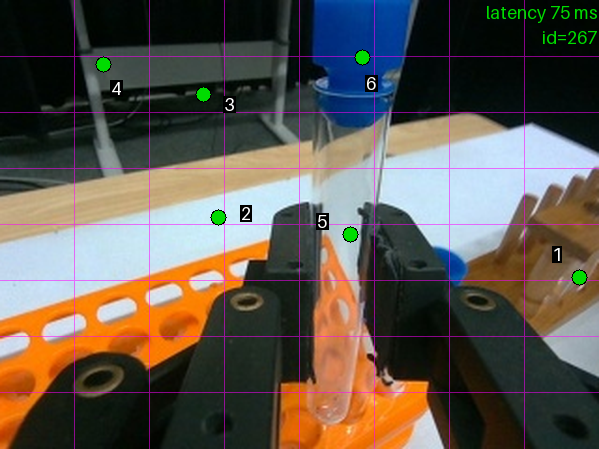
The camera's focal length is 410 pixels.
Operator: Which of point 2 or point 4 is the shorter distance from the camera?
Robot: Point 2
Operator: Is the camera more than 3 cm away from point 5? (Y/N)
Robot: Y
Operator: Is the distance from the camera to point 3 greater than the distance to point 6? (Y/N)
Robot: Y
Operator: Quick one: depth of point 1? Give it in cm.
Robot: Roughly 28.1 cm
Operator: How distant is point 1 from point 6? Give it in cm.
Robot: Roughly 29.8 cm
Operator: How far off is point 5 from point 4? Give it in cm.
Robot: Roughly 166.7 cm
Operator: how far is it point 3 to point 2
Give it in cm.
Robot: Roughly 203.6 cm
